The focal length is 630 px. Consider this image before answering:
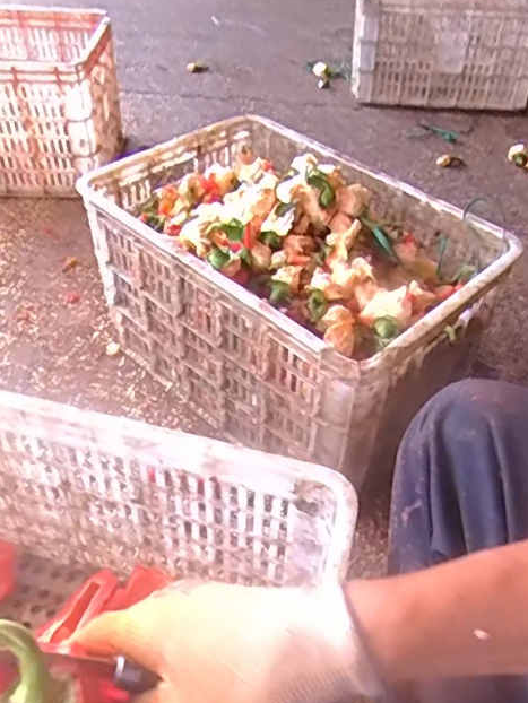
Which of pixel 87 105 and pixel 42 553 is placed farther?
pixel 87 105

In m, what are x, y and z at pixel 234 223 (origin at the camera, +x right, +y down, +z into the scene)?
(-0.035, -0.154, 0.758)

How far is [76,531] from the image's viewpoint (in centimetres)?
69.4

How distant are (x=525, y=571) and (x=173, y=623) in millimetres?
170

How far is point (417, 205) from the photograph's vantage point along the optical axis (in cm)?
82.2

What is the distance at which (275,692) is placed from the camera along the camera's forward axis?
0.275 meters

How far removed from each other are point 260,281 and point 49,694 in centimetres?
52.9

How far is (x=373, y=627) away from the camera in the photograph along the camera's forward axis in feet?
0.933

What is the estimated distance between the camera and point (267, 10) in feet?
5.566

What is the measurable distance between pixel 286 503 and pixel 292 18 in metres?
1.460

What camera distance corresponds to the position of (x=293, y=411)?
2.492 feet

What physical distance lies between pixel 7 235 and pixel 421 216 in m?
0.783

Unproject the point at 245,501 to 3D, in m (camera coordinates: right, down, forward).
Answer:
(-0.017, 0.138, 0.580)

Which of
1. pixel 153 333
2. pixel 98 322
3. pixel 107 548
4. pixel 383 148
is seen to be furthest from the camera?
pixel 383 148

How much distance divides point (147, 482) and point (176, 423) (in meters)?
0.320

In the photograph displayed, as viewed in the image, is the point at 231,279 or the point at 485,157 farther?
the point at 485,157

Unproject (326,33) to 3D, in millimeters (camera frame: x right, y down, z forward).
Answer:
(153, -782, 1548)

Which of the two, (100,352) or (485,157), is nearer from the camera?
(100,352)

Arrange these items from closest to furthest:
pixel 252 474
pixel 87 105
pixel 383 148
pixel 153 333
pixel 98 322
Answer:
pixel 252 474, pixel 153 333, pixel 98 322, pixel 87 105, pixel 383 148

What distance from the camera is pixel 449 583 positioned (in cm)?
29.6

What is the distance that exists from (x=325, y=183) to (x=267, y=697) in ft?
1.972

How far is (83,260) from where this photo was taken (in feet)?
3.724

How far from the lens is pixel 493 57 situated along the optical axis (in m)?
1.198
